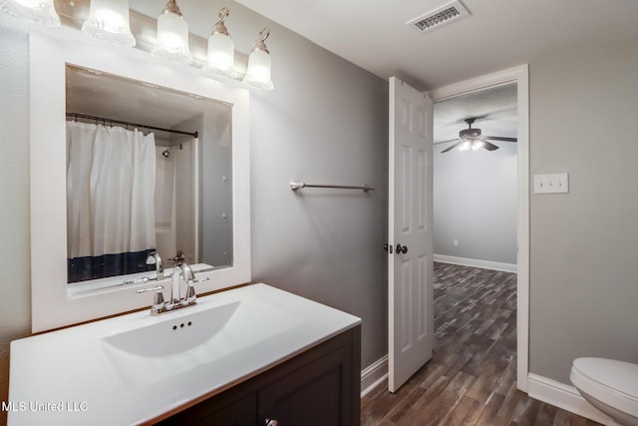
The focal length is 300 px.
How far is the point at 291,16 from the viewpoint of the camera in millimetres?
1396

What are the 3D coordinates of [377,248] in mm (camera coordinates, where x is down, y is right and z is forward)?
(253, 411, 2092)

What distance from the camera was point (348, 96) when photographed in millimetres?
1839

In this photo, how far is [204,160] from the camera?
1.27m

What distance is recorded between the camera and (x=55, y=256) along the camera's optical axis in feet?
2.91

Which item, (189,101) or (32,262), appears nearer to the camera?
(32,262)

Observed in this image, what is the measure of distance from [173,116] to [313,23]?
0.82 m

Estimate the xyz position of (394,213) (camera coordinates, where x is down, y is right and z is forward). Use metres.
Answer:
(0.00, 0.47, 1.85)

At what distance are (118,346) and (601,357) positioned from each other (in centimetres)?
236

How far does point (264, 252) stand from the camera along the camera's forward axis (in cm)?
142

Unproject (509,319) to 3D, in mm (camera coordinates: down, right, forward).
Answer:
(1080, 1932, 3004)

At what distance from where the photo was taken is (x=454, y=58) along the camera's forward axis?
5.92ft

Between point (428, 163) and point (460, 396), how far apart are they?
5.14 ft

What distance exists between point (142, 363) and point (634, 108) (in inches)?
97.2

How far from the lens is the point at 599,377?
134 centimetres

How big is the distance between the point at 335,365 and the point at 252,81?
1126 millimetres

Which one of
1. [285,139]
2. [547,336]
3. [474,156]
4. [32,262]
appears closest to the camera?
[32,262]

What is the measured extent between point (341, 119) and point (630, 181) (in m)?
1.58

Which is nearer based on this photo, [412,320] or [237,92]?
[237,92]

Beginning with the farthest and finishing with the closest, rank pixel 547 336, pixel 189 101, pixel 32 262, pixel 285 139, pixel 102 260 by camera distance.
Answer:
pixel 547 336
pixel 285 139
pixel 189 101
pixel 102 260
pixel 32 262

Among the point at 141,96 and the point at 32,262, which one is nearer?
the point at 32,262

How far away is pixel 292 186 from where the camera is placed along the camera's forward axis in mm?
1521

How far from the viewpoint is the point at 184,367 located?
0.76 m
